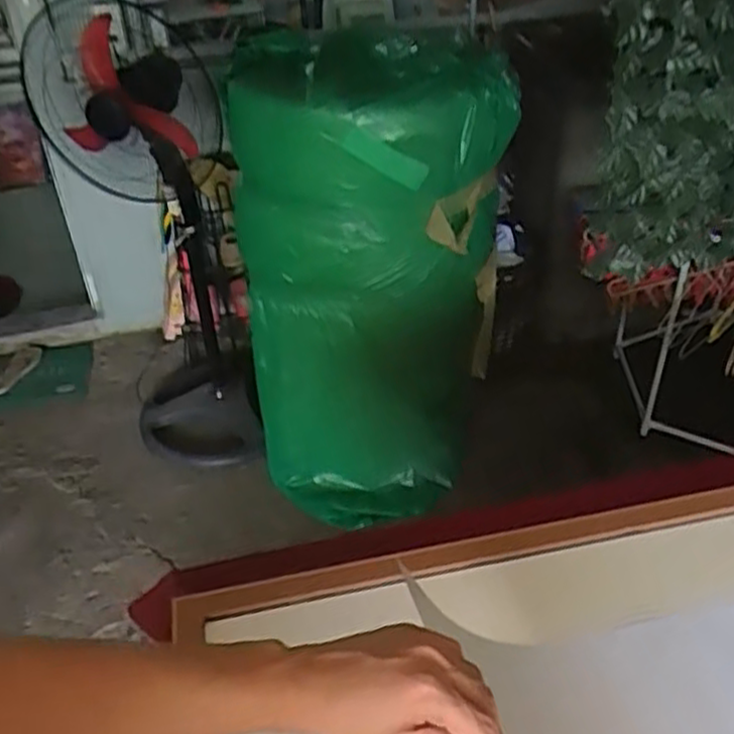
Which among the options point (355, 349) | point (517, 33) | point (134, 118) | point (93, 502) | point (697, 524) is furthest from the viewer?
point (517, 33)

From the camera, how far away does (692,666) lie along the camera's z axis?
0.660 meters

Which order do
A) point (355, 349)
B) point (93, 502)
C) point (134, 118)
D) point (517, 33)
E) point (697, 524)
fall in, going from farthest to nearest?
point (517, 33), point (93, 502), point (355, 349), point (134, 118), point (697, 524)

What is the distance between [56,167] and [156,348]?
0.669 metres

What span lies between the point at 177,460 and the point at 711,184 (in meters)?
1.414

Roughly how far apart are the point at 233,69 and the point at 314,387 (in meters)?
0.697

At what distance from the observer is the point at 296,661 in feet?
1.548

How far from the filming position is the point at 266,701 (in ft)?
1.447

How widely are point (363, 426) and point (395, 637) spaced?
1240 millimetres

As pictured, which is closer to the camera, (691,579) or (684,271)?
(691,579)

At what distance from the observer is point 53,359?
2496 mm

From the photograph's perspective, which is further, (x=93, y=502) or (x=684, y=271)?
(x=93, y=502)

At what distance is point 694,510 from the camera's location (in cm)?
82.5

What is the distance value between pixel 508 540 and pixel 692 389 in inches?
44.27

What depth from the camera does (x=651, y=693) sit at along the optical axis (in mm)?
654

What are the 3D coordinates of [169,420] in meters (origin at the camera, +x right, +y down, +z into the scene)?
(-0.548, 0.150, 2.122)

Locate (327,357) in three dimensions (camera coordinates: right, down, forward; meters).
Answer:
(-0.087, -0.021, 1.677)

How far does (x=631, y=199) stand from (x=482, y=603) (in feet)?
2.333

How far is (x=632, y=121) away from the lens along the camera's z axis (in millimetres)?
1118

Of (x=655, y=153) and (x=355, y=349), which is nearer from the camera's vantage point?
(x=655, y=153)

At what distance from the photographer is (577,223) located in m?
1.896

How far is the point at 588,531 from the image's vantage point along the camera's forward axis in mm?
800

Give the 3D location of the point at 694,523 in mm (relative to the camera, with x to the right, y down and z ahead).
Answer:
(350, 168, 817)
